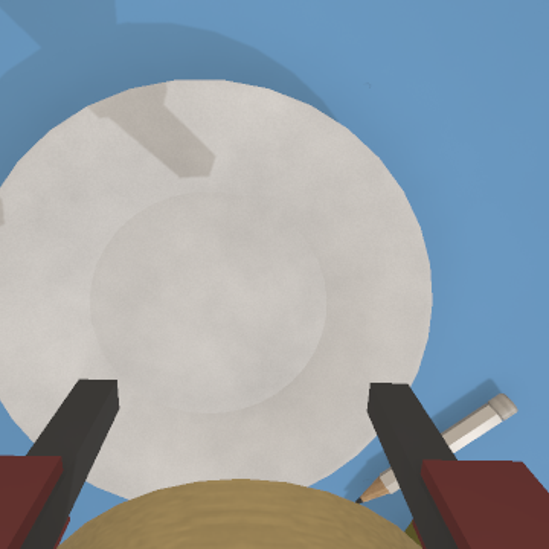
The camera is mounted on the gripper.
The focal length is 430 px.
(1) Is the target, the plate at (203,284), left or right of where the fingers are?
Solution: left
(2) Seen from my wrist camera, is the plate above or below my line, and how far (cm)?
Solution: 1.2 centimeters up
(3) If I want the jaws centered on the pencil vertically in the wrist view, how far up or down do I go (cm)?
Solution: 6.8 centimeters down
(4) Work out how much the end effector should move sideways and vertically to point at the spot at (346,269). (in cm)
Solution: 4.4 centimeters to the right, 1.9 centimeters up
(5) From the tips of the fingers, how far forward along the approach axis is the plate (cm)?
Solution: 6.5 centimeters
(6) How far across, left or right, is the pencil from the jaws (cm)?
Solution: 10.3 centimeters to the right
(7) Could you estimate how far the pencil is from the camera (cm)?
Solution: 21.2 centimeters
